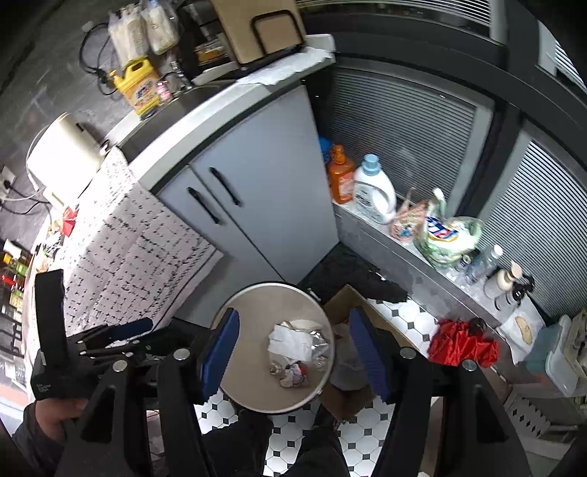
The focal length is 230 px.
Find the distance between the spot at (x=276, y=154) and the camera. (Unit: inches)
about 20.4in

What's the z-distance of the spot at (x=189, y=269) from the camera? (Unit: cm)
about 50.5cm

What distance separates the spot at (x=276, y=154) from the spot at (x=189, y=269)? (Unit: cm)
about 35.1cm

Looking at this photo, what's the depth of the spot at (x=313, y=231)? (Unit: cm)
about 86.5cm

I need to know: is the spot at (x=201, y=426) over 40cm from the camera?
yes

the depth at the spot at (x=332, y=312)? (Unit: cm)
about 68.2cm

